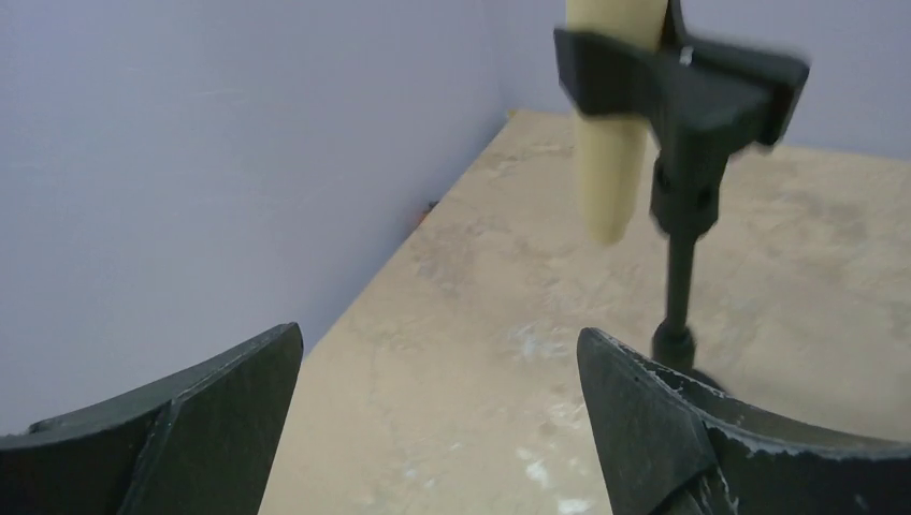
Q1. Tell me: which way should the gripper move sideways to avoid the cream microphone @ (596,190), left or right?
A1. left

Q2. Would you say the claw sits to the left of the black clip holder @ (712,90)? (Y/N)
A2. Y

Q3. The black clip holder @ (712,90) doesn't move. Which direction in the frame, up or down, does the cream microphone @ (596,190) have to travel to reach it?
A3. up

